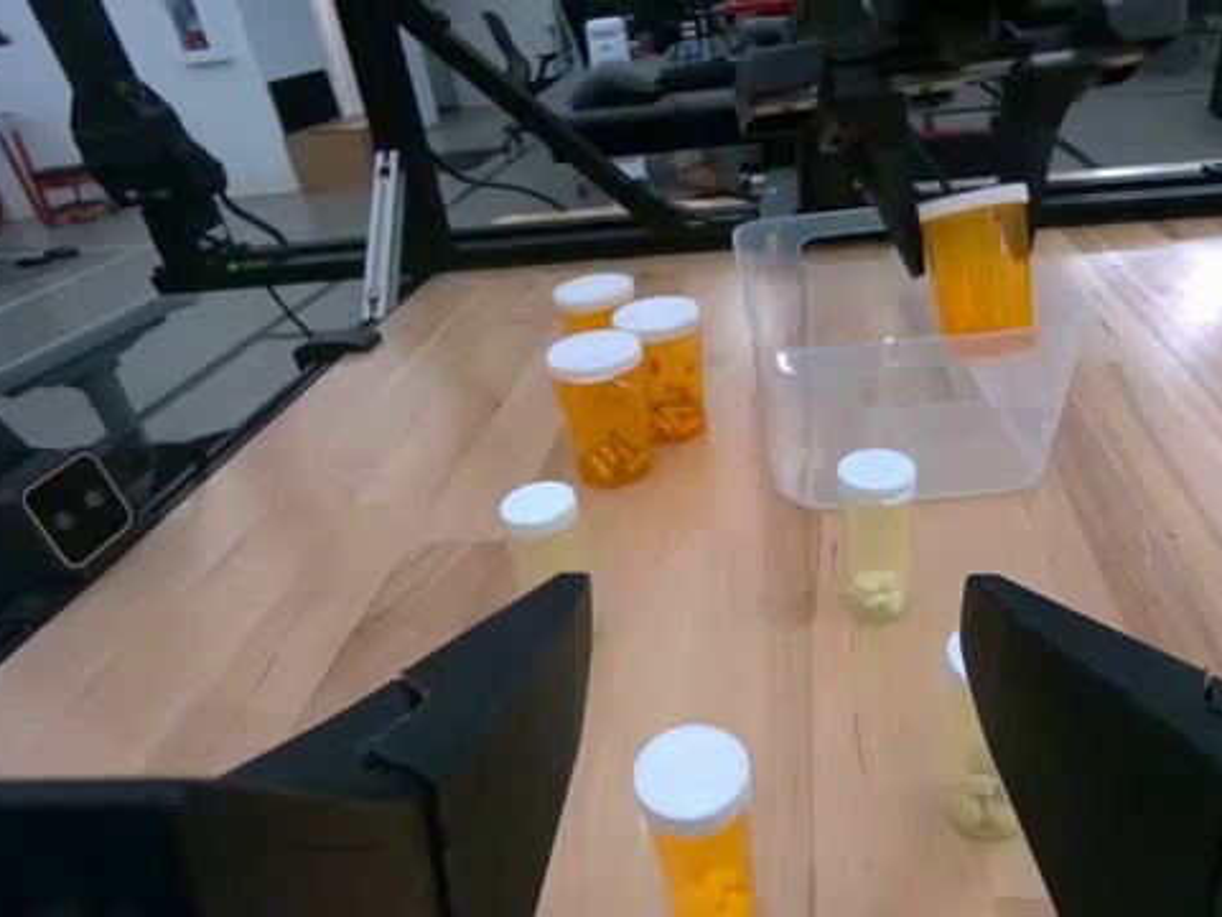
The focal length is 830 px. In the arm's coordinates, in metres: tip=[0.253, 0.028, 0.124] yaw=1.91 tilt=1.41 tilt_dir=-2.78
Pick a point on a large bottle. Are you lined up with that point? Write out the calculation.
Large bottle: at (983, 255)
Going straight down, the gripper lands: below the picture
Error right in the picture ≈ 0.098 m
Error up in the picture ≈ 0.253 m
Picture right, in the arm's axes = (cos(yaw), sin(yaw)) = (cos(1.91), sin(1.91)) = (-0.333, 0.943)
Picture up, in the arm's axes = (-sin(yaw), cos(yaw)) = (-0.943, -0.333)
Move = error right × picture right + error up × picture up = 0.098 × (-0.333, 0.943) + 0.253 × (-0.943, -0.333) = (-0.271, 0.008) m
Goal = tip + move = (0.253, 0.028) + (-0.271, 0.008) = (-0.018, 0.036) m
Length of the move = √((-0.271)² + 0.008²) = 0.271 m
Lined up (within 0.02 m)? 0.271 ≥ 0.02, so no
